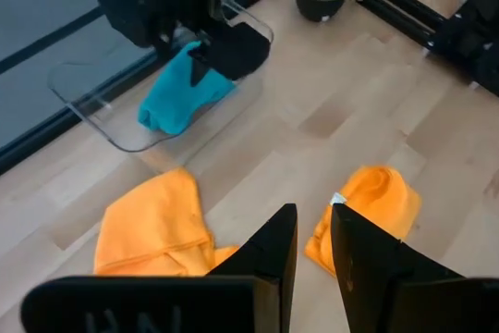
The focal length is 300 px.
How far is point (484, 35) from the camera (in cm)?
50.1
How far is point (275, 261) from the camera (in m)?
0.065
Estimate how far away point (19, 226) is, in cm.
38.4
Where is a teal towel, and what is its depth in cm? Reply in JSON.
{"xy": [174, 100], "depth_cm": 41.2}
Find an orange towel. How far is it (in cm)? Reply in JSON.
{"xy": [377, 193], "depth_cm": 40.2}
